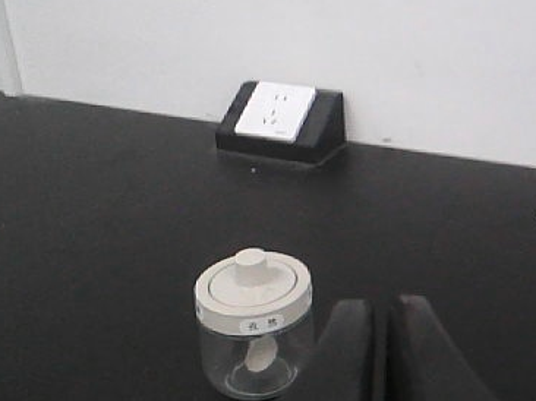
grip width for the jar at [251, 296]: 7.7 cm
